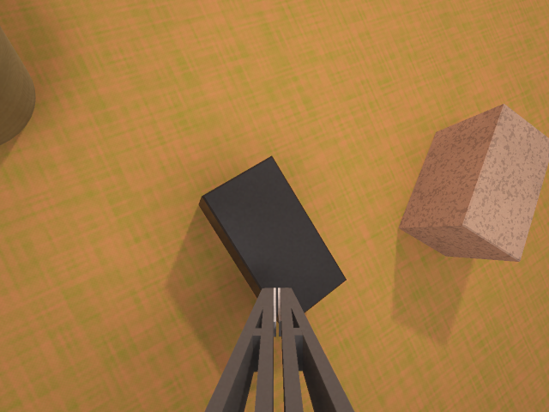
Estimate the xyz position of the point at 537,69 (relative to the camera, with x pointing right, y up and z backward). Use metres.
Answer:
(0.251, 0.131, -0.290)

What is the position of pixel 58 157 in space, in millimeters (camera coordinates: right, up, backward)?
(-122, 27, -172)

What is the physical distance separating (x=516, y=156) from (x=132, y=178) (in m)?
0.239

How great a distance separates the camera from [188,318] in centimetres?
18.3

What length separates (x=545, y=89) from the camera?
29.0 centimetres

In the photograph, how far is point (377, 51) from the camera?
0.240 metres

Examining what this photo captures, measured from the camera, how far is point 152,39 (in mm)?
193

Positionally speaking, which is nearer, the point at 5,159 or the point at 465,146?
the point at 5,159

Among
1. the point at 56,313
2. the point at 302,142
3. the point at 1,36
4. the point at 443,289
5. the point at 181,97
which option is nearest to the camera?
the point at 1,36

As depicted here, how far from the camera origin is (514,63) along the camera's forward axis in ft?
0.926

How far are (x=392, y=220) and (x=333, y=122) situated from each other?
86 millimetres

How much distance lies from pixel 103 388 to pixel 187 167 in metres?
0.133

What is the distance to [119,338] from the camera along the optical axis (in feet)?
0.564

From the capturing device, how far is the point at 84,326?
168 millimetres

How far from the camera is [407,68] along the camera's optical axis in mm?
247

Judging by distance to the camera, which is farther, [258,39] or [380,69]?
[380,69]

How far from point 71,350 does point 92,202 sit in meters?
0.081
